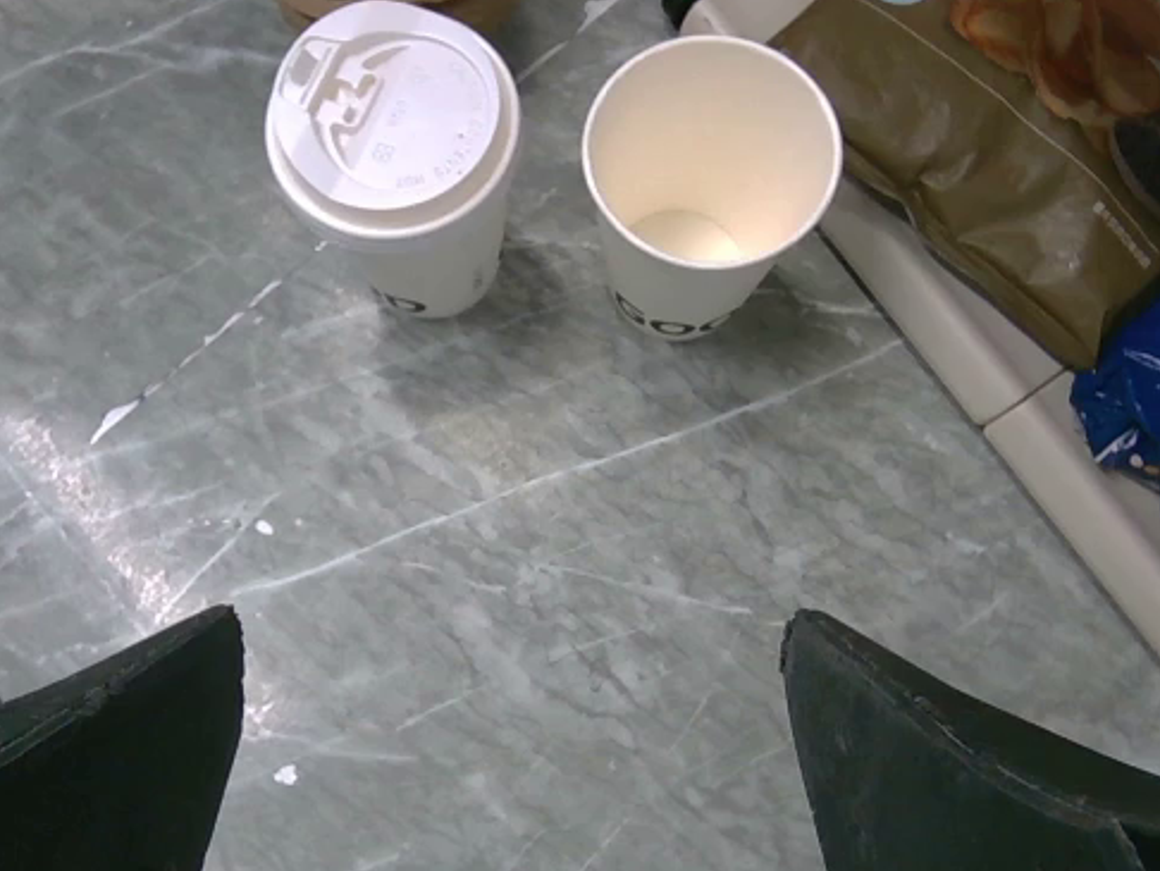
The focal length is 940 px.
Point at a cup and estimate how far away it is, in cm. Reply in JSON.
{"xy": [395, 106], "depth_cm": 32.0}
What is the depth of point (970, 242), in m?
0.381
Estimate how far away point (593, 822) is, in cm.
39.1
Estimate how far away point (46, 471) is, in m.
0.421
